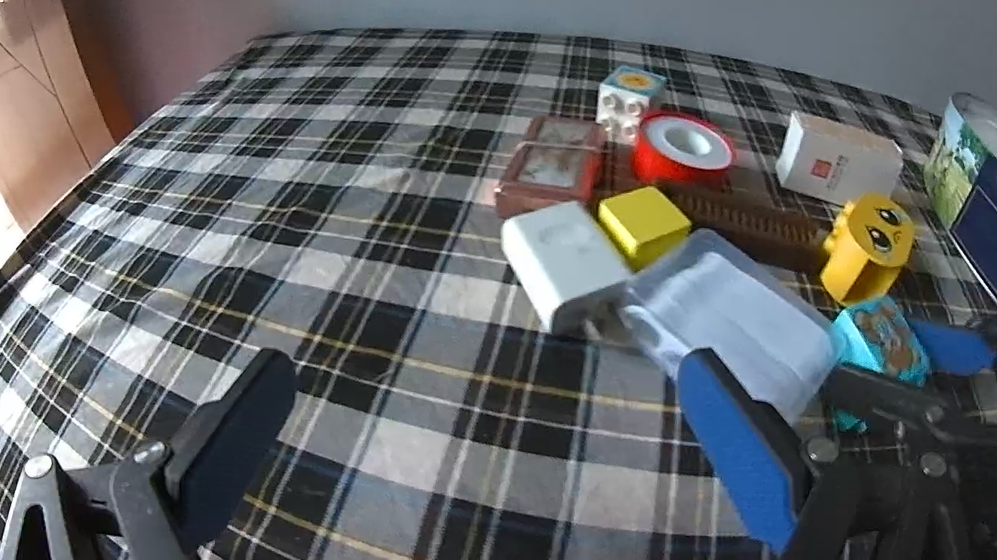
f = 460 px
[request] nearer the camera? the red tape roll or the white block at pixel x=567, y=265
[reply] white block
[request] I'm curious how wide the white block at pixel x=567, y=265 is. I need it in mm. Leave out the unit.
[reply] 37
